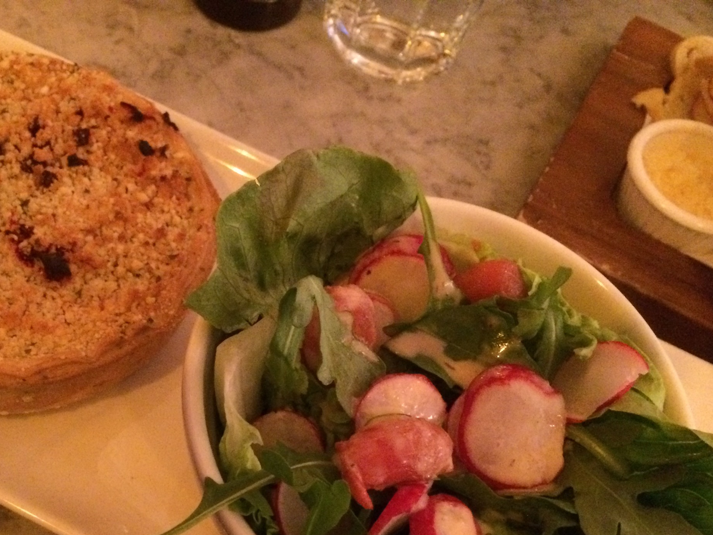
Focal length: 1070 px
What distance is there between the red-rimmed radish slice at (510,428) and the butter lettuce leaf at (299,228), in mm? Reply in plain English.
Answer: They're about 82 millimetres apart.
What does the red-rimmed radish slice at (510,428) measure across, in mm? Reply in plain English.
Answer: Around 35 millimetres across.
